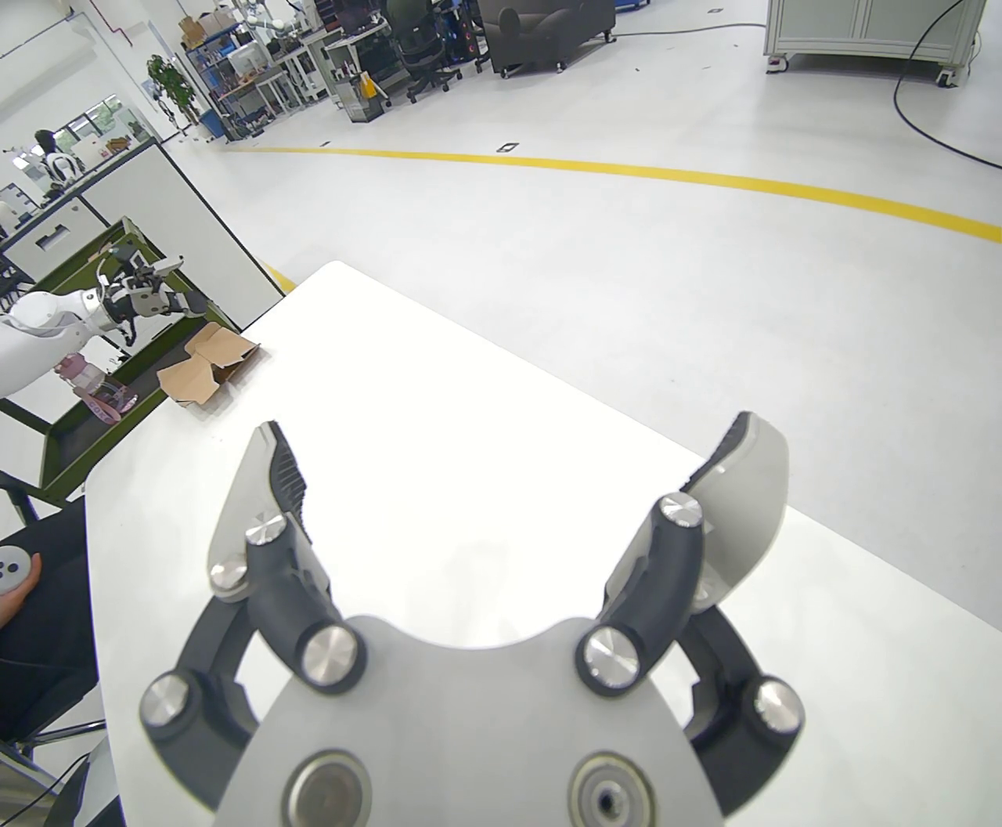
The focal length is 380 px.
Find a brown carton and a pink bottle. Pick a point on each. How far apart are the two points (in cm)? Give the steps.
Brown carton: pixel (217, 352), depth ≈ 59.6 cm
Pink bottle: pixel (102, 395), depth ≈ 90.4 cm
Offset in the image plane ≈ 56.2 cm
Depth offset = 90.4 - 59.6 = 30.8 cm
Distance = sqrt(offset in the image plane^2 + depth offset^2) = sqrt(56.2^2 + 30.8^2) = 64.1 cm
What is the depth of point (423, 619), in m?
0.310
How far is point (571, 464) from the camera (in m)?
0.348
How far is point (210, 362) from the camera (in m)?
0.587
